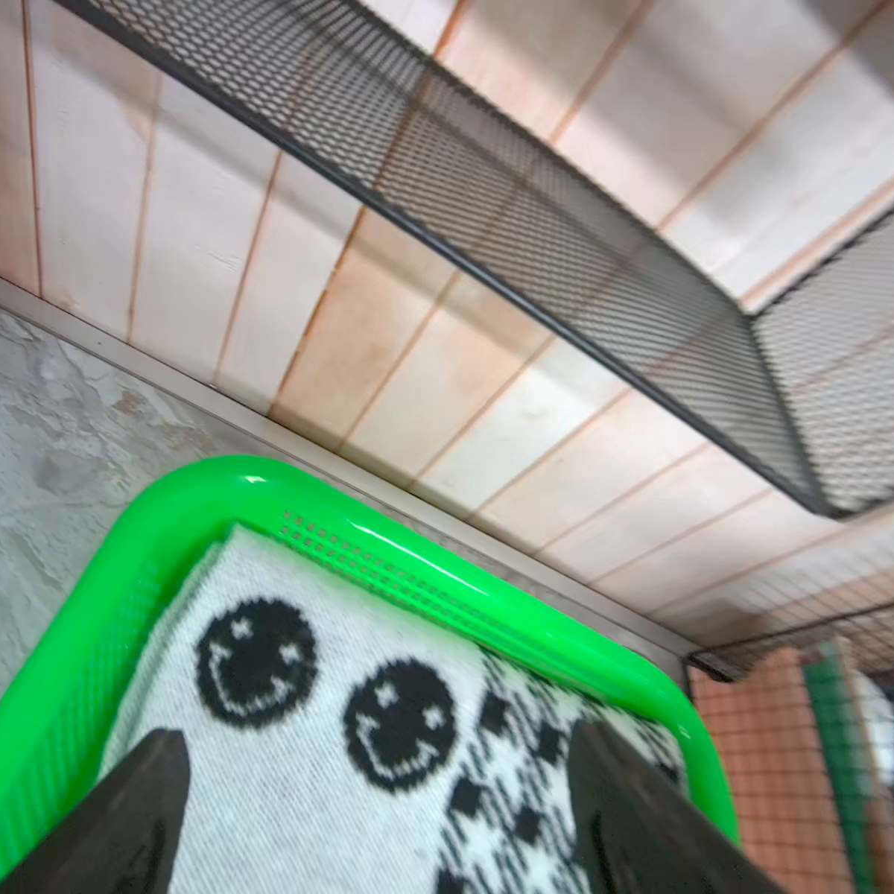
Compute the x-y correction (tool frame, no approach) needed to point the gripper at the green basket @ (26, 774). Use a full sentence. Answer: The horizontal and vertical correction to target the green basket is 12.4 centimetres to the left and 8.5 centimetres down.
